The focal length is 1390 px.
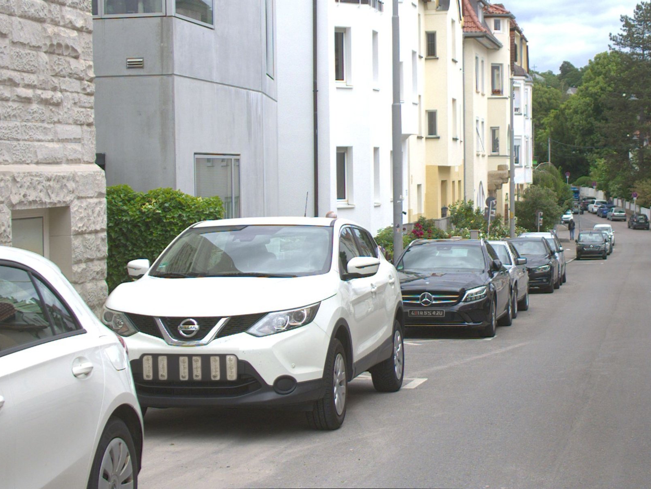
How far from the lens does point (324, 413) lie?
9.84 metres

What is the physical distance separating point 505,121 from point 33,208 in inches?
2409

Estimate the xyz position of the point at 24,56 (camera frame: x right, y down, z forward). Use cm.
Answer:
(-298, -184, 1381)

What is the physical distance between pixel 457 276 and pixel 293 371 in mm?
11598

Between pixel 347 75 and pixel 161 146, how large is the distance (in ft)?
61.4

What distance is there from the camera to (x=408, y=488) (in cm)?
812

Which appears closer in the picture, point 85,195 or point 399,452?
point 399,452

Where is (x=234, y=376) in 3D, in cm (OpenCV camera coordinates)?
(-62, 89, 949)

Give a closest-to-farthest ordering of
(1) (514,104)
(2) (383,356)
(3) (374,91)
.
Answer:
1. (2) (383,356)
2. (3) (374,91)
3. (1) (514,104)

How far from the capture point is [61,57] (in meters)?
14.7

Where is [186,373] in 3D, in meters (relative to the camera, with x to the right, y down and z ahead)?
(-0.96, 0.88, 9.63)

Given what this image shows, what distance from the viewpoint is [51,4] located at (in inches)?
568

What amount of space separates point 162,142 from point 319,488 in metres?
14.9

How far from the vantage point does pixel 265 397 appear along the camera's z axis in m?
9.54

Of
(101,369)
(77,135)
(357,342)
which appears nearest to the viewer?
(101,369)

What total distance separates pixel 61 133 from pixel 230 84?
10277 mm

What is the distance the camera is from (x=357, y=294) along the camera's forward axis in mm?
10606

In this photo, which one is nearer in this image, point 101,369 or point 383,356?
point 101,369

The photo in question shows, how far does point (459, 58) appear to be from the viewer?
186 ft

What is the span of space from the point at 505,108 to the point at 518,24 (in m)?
5.00

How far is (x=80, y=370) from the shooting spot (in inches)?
225

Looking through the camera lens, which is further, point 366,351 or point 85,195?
point 85,195

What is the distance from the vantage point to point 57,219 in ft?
49.3
